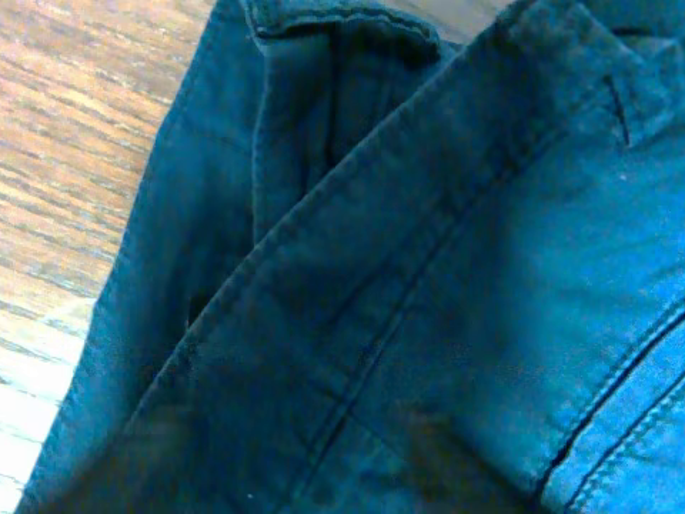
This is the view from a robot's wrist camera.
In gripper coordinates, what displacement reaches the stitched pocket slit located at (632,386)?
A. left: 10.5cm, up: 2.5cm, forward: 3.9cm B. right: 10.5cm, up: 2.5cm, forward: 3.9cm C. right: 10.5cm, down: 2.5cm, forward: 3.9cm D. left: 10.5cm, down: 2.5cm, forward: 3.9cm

C.

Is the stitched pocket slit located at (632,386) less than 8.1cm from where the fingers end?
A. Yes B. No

B.

